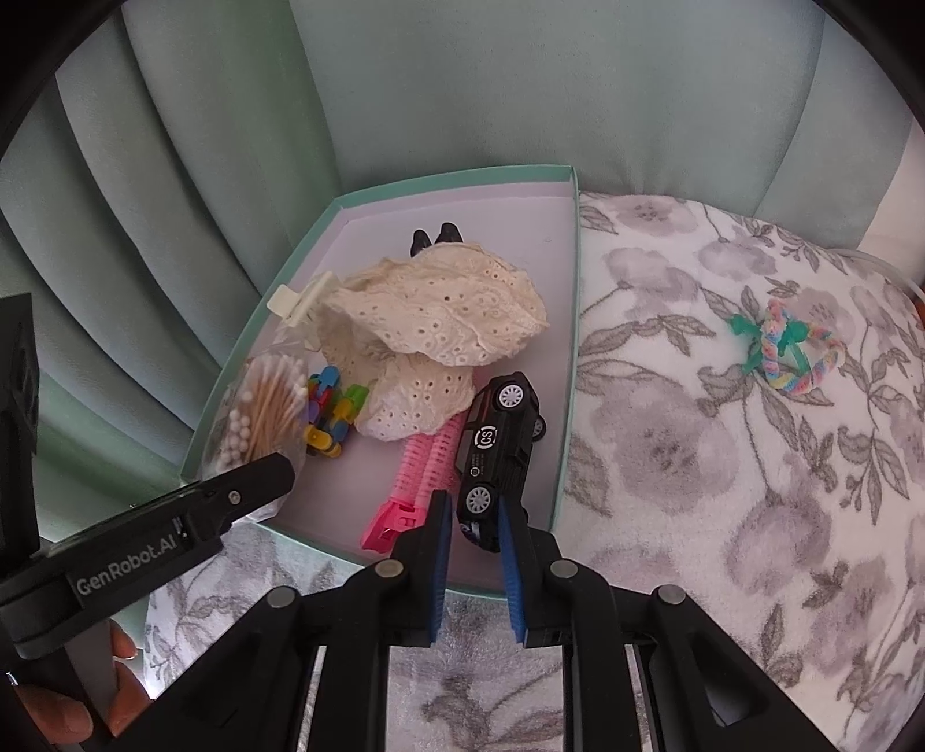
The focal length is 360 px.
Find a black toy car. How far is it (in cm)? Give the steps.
Position in the image: (502, 427)
Opposite edges: (465, 536), (524, 375)
Span in the image = √((524 - 465)² + (536 - 375)²) = 171 px
Real span ≈ 6.8 cm
Distance = focal length × real span / span in the image = 360 × 6.8 / 171 = 14.3 cm
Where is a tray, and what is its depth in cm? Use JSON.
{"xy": [521, 212], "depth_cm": 25.0}
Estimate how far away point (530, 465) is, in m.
0.159
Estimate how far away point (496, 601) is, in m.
0.136
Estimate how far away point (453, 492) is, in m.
0.146
